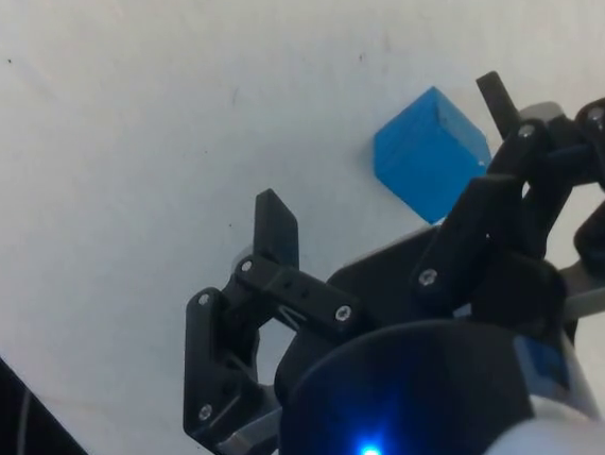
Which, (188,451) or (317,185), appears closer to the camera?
(317,185)

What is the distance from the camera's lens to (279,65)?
15.16 inches

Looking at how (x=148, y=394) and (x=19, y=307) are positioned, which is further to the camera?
(x=148, y=394)

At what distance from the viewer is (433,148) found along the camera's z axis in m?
0.352

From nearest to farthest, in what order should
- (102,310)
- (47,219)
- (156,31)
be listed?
(156,31), (47,219), (102,310)

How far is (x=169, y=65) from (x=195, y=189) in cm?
9.0

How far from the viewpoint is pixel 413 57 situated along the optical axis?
1.231 ft

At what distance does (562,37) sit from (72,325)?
42.5cm

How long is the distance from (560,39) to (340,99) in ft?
0.416

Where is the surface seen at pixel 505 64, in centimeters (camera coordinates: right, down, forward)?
(11.6, -9.3, 37.3)

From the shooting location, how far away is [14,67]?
0.402m

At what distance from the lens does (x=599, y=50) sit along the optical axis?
1.194 ft

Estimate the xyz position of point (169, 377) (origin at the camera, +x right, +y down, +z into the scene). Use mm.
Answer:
(-119, 134, 575)

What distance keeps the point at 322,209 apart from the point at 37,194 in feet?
0.663

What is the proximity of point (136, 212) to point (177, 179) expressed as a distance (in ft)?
0.148

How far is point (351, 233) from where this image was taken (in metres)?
0.457

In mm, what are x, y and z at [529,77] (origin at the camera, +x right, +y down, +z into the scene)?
(131, -87, 377)

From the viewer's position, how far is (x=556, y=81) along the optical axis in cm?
37.7

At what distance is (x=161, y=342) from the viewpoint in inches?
21.51

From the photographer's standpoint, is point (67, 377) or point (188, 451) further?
point (188, 451)

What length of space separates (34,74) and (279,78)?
153 millimetres

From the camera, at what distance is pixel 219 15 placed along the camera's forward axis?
0.371m

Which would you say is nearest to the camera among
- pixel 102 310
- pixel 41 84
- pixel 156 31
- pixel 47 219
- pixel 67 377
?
pixel 156 31
